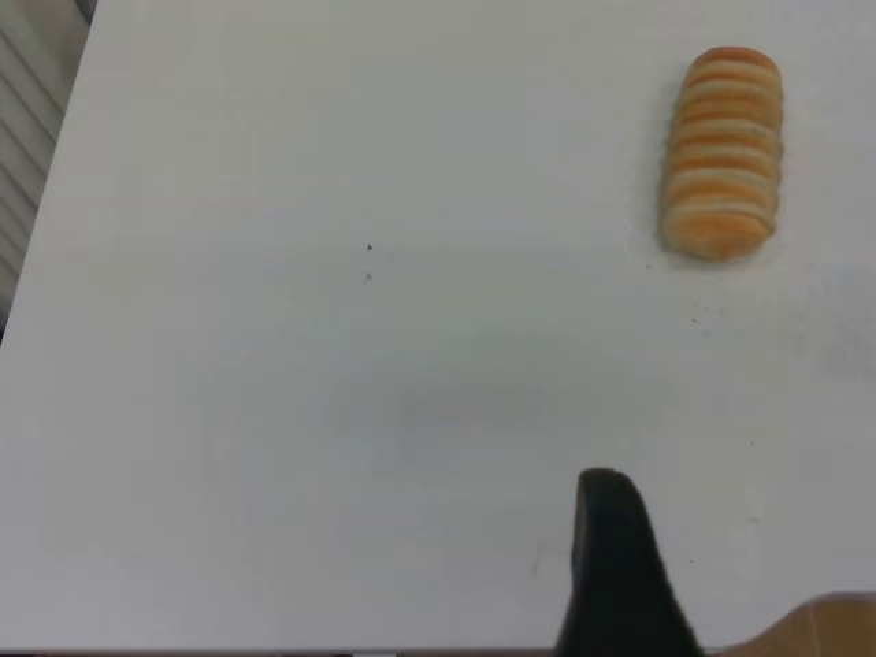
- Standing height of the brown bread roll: 4 cm.
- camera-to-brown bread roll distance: 47 cm.
